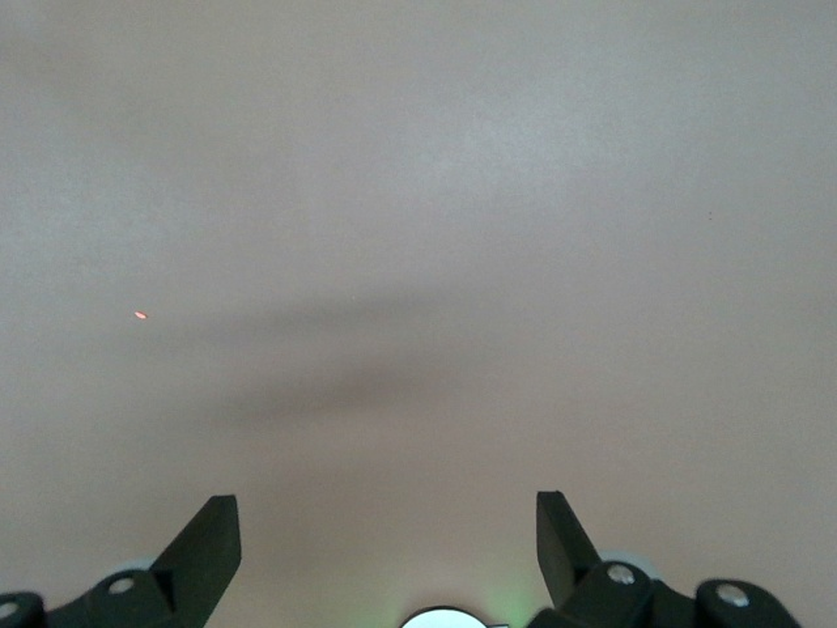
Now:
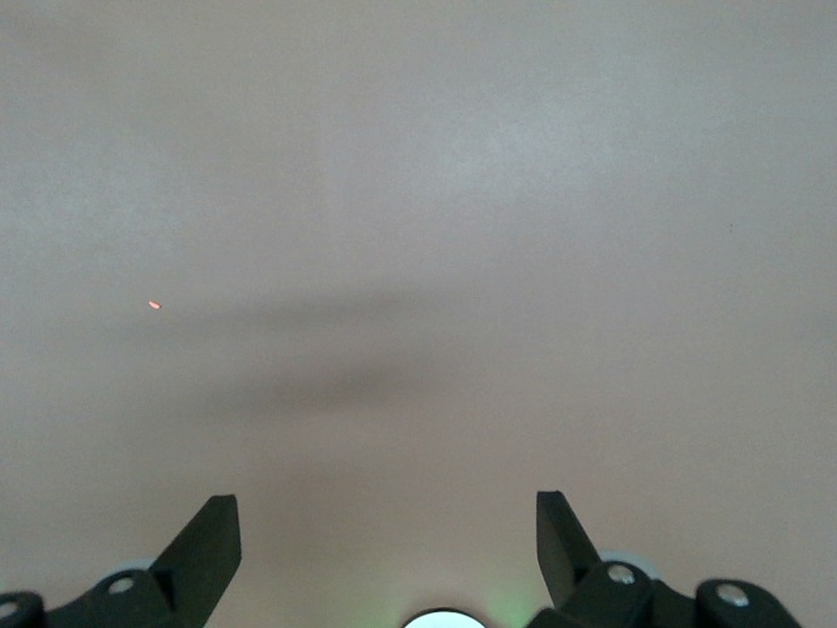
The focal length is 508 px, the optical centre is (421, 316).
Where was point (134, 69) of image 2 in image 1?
[109, 82]
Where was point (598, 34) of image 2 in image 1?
[568, 28]
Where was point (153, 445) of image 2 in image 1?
[146, 454]
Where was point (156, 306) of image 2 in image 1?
[142, 316]
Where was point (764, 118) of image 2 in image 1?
[738, 104]
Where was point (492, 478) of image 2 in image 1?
[483, 474]
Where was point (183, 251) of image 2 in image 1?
[167, 261]
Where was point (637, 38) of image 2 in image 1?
[608, 30]
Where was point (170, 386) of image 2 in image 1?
[160, 395]
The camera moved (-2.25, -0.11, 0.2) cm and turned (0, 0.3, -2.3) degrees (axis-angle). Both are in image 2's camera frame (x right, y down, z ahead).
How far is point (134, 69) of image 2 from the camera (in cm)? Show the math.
In image 1: (109, 82)
Lens distortion: small
Corrected for the turn = (109, 82) rotated by (0, -0.3, 2.3) degrees = (115, 69)
Parallax in x = 115 - 134 = -19 px
Pixels from centre = 115 - 421 = -306 px
Depth = (focal length * move right - pixels from centre * move ahead) / parallax = (508 * (-2.25) - (-306) * 0.2) / (-19) = (-1143 - (-61.2)) / (-19) = -1081.8 / (-19) = 56.9 cm
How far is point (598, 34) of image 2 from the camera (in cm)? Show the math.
In image 1: (568, 28)
Lens distortion: small
Corrected for the turn = (568, 28) rotated by (0, -0.3, 2.3) degrees = (577, 35)
Parallax in x = 577 - 598 = -21 px
Pixels from centre = 577 - 421 = 156 px
Depth = (focal length * move right - pixels from centre * move ahead) / parallax = (508 * (-2.25) - 156 * 0.2) / (-21) = (-1143 - 31.2) / (-21) = -1174.2 / (-21) = 55.9 cm
